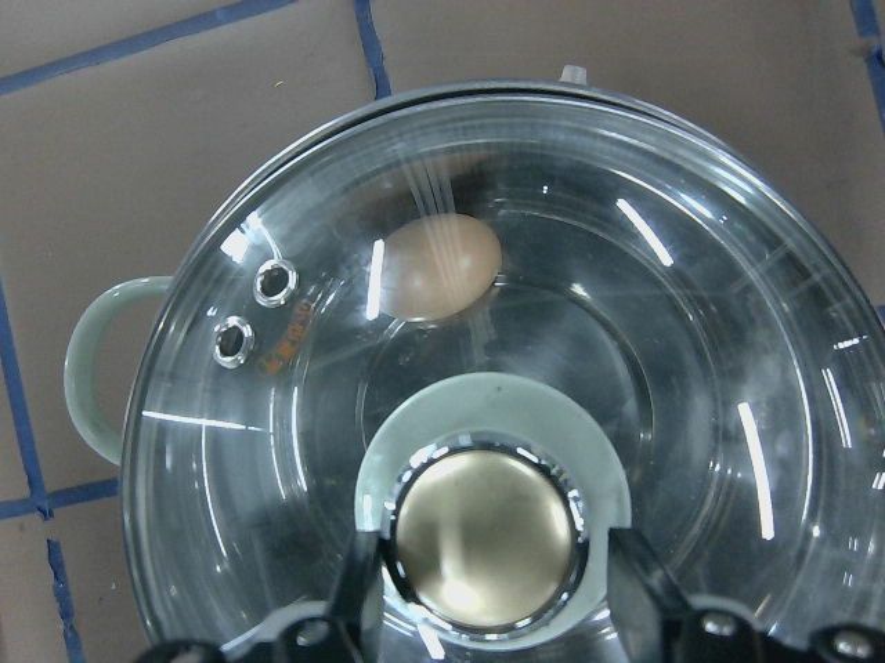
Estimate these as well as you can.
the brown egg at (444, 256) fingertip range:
5.5 inches.
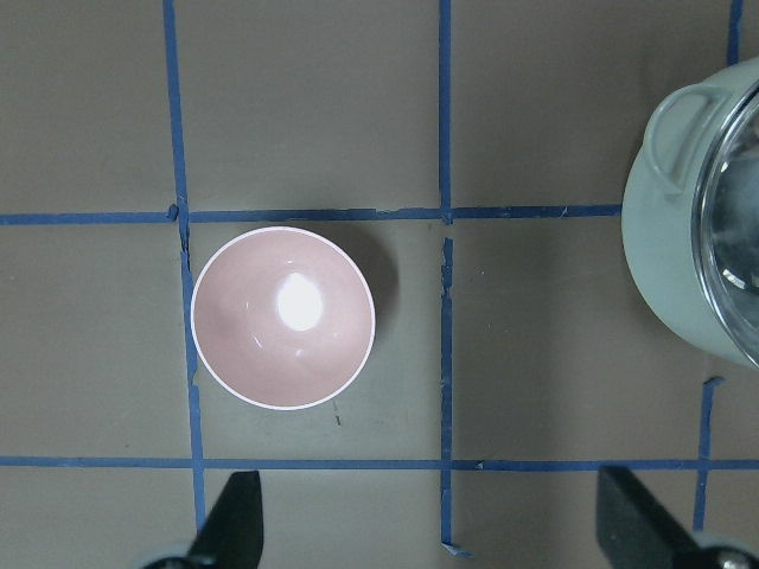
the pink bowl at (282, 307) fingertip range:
14.0 inches.
